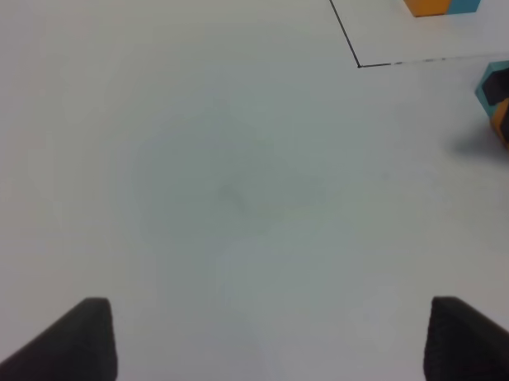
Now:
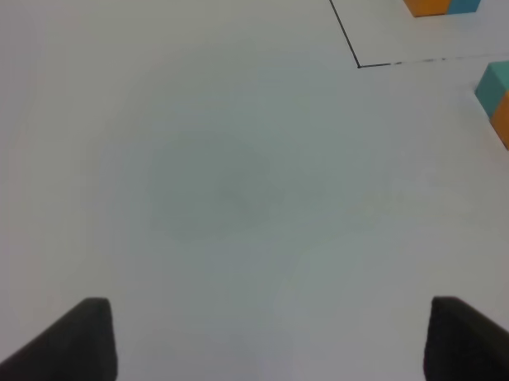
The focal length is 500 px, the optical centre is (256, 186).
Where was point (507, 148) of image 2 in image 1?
[506, 148]
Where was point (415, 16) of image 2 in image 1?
[415, 16]
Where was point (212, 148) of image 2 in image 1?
[212, 147]
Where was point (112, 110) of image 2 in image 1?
[113, 110]
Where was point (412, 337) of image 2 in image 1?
[411, 336]
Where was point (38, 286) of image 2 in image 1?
[38, 285]
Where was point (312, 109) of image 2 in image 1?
[312, 109]
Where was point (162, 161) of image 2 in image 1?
[162, 161]
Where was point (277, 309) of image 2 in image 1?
[277, 308]
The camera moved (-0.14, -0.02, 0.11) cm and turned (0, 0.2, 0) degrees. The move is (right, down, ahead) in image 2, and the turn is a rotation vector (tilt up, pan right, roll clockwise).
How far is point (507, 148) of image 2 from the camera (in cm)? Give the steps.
Match in image 1: (506, 148)
Lens distortion: small
Without the rotation = (506, 148) rotated by (0, -0.2, 0) degrees = (504, 148)
Disparity in x = 504 - 507 = -3 px, too small to triangulate
Depth by eye ≈ 46.7 cm
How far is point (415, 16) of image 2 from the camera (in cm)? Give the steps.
Match in image 1: (415, 16)
Lens distortion: small
Without the rotation = (415, 16) rotated by (0, -0.2, 0) degrees = (413, 16)
Disparity in x = 413 - 415 = -2 px, too small to triangulate
Depth by eye ≈ 58.6 cm
